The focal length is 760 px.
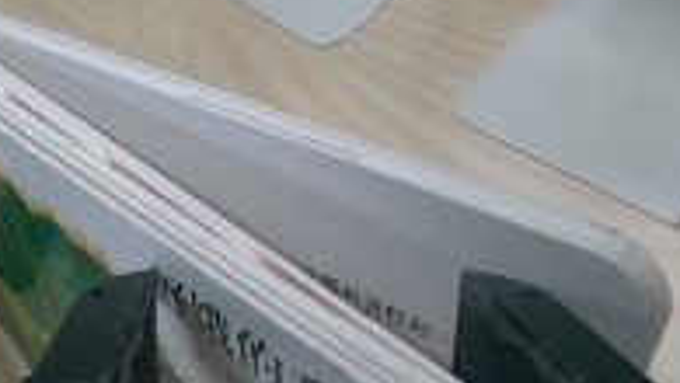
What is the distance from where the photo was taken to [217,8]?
0.34 metres

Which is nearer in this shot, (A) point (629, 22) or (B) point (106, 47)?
(A) point (629, 22)

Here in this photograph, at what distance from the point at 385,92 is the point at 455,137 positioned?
0.04m

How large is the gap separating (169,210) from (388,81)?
19.3cm

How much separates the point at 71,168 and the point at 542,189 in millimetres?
162

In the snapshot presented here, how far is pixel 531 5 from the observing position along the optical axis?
0.960 ft

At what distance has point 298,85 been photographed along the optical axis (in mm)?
299

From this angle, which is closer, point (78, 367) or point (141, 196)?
point (78, 367)

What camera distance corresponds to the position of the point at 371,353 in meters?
0.08

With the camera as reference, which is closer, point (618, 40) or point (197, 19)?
point (618, 40)

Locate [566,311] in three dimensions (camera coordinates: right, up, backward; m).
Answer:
(0.025, -0.014, -0.088)

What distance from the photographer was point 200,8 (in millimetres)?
342

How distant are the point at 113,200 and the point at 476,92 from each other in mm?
185

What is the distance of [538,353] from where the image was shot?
0.08 m

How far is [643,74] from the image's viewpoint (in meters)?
0.26

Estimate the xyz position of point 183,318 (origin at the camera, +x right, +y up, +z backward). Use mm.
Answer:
(-23, -18, -107)

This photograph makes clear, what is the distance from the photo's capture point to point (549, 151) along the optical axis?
0.25 m

